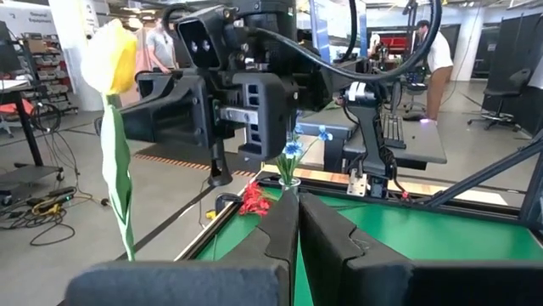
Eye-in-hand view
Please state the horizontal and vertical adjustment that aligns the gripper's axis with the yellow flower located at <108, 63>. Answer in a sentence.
To line the gripper up with the yellow flower located at <108, 63> in its own frame, it should move 11.7 cm left and 5.1 cm up.
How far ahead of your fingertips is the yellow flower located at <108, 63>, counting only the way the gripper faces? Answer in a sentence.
The fingertips would draw level with the yellow flower located at <108, 63> after a forward move of 8.8 cm.
